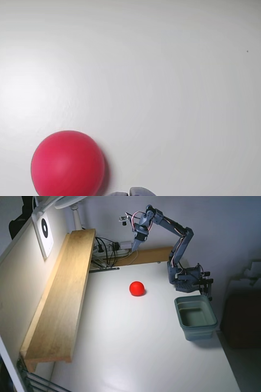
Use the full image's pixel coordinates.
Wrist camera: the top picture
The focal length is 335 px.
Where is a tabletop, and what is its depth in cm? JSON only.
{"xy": [181, 82], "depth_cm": 30.5}
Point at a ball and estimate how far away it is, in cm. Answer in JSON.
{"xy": [68, 168], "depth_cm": 23.3}
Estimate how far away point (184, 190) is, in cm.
29.4
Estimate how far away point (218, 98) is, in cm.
30.5
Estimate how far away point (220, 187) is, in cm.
29.5
